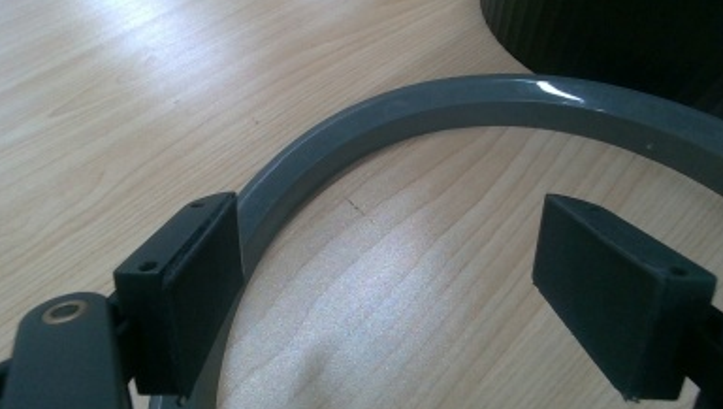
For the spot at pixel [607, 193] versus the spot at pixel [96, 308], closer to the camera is the spot at pixel [96, 308].
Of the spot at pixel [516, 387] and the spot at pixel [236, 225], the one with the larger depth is the spot at pixel [516, 387].
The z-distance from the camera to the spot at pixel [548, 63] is 8.3 in.
